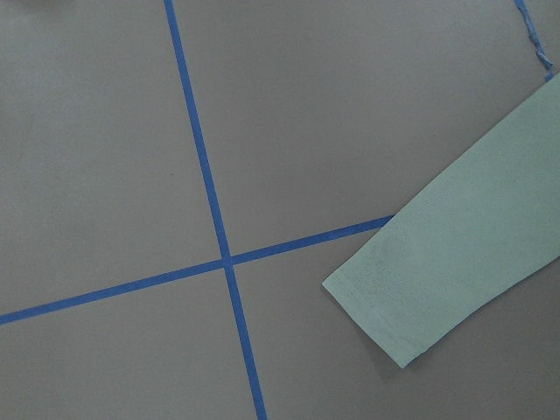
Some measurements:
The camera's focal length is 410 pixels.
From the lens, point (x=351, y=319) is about 43 cm away.
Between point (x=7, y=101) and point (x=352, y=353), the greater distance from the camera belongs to point (x=7, y=101).
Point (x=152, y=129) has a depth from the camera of 47 cm.
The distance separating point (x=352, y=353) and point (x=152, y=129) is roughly 33 cm.
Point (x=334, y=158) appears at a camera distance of 45 cm.
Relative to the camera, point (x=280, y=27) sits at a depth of 48 cm.
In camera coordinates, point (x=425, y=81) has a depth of 46 cm.
